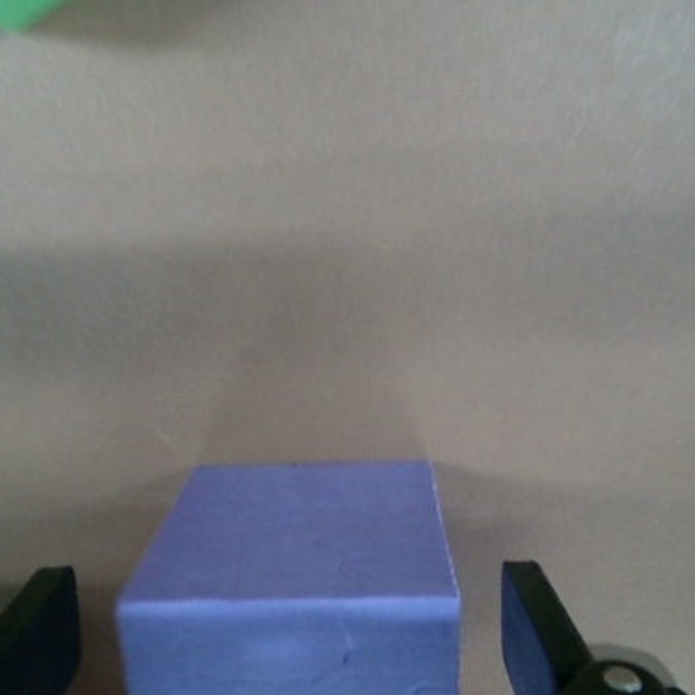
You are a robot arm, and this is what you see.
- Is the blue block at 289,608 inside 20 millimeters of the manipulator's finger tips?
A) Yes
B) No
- B) No
